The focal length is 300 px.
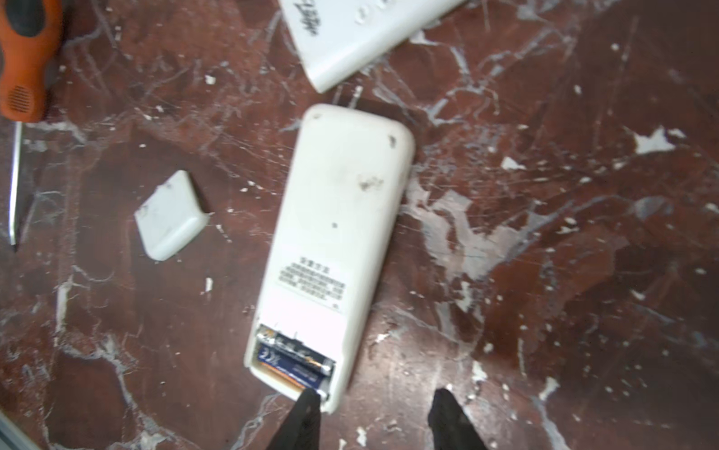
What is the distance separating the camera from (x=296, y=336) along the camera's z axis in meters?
0.149

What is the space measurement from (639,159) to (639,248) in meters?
0.032

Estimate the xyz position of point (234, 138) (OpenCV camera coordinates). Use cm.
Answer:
(-7.1, -4.7, 17.9)

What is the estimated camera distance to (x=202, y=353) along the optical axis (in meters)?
0.190

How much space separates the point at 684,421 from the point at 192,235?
0.246 meters

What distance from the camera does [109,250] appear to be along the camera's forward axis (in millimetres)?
218

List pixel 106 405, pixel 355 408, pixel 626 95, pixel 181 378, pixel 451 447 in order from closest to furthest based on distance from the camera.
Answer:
pixel 451 447
pixel 626 95
pixel 355 408
pixel 181 378
pixel 106 405

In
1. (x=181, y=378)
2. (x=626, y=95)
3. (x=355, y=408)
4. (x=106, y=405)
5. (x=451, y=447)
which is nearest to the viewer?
(x=451, y=447)

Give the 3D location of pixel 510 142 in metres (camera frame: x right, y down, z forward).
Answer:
(0.065, -0.033, 0.129)

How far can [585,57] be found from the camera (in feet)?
0.390

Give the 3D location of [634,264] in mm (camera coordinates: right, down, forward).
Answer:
(108, 14, 114)

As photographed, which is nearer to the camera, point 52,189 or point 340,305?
point 340,305

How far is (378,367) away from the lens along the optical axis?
0.494 ft

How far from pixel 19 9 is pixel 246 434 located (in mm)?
289

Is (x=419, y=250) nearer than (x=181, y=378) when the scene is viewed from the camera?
Yes

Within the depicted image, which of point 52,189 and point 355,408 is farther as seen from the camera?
point 52,189

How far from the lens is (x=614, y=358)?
0.117 metres

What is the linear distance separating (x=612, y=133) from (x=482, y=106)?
0.167 ft

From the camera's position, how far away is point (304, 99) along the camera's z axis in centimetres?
16.4

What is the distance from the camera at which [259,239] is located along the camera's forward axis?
17.5 centimetres

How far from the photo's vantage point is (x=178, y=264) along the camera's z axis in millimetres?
196

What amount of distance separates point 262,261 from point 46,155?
205mm

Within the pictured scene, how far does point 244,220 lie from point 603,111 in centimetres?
17.8
